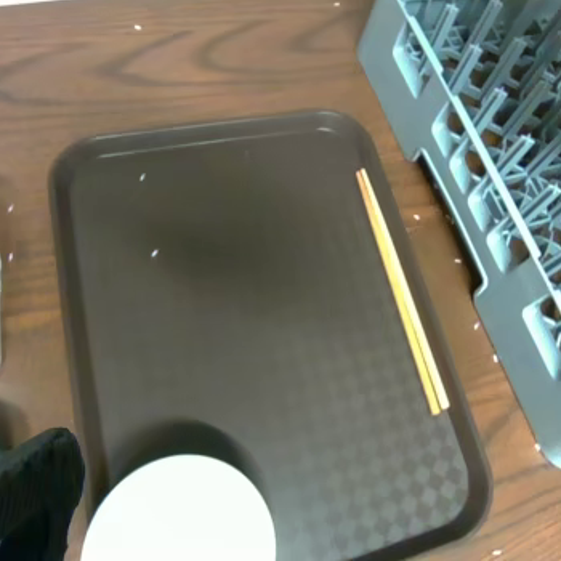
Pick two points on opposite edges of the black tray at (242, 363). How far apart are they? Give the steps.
True size ≈ 30.8 cm
Opposite edges: (72, 368), (438, 325)
Size in the image = √((438 - 72)² + (368 - 325)²) = 369 px
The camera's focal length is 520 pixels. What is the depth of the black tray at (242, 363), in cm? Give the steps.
Distance = focal length · true size / size in the image = 520 · 30.8 / 369 = 43.4 cm
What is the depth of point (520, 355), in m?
0.449
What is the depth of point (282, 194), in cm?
49.8
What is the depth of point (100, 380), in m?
0.405
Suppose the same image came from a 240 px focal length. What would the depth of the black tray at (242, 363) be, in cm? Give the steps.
Distance = focal length · true size / size in the image = 240 · 30.8 / 369 = 20.0 cm
